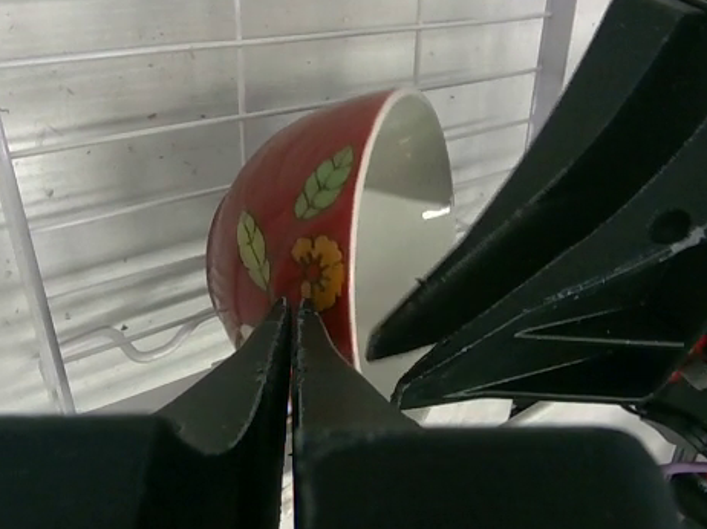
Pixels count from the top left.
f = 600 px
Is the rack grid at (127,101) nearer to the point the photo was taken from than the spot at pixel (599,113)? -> no
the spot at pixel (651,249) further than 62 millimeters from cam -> yes
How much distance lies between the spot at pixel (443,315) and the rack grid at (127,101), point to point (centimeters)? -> 15.0 centimeters
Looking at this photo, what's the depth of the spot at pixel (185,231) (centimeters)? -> 26.8 centimeters
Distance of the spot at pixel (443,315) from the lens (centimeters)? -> 17.4 centimeters
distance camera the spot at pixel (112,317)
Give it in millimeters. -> 263 millimeters
